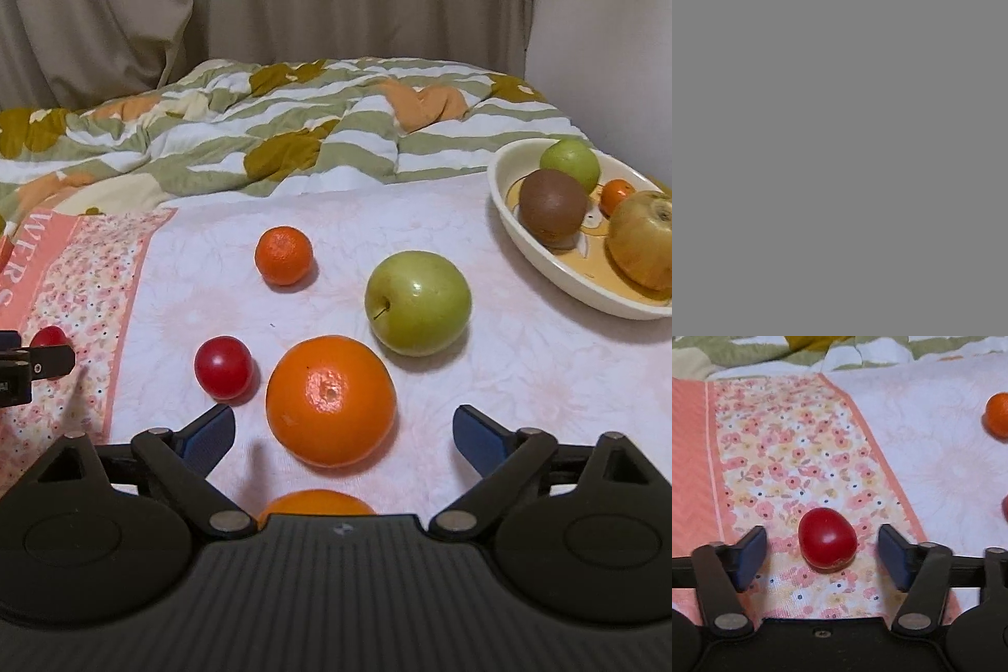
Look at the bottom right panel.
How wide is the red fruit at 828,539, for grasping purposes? 31 millimetres
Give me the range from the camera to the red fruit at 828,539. 156 millimetres
